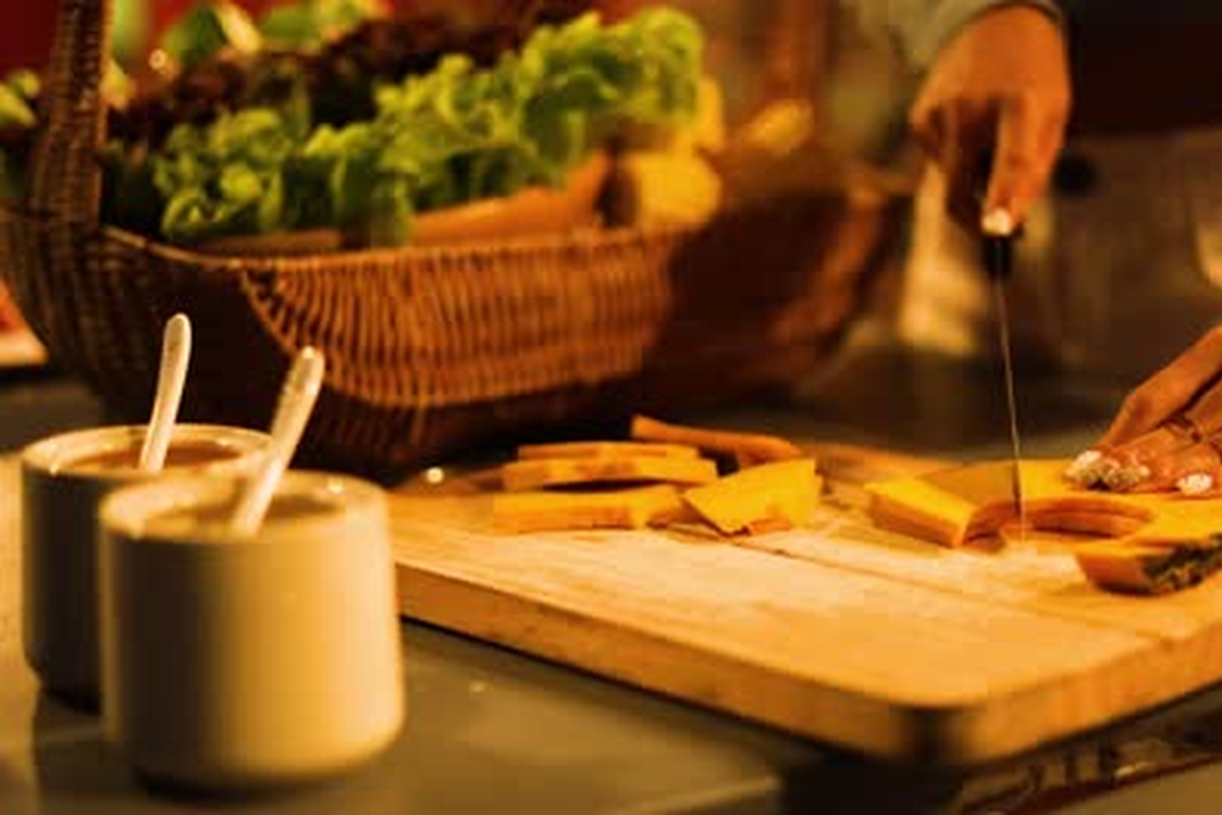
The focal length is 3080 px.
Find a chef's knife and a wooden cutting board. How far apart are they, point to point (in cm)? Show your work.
Chef's knife: pixel (1001, 313), depth ≈ 140.7 cm
Wooden cutting board: pixel (874, 622), depth ≈ 117.2 cm
Offset across the image ≈ 14.3 cm
Depth offset = 140.7 − 117.2 = 23.5 cm
Distance = √(offset across the image² + depth offset²) = √(14.3² + 23.5²) = 27.5 cm
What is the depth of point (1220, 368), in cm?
138.4
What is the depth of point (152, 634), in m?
1.00
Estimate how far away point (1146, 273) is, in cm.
179.1
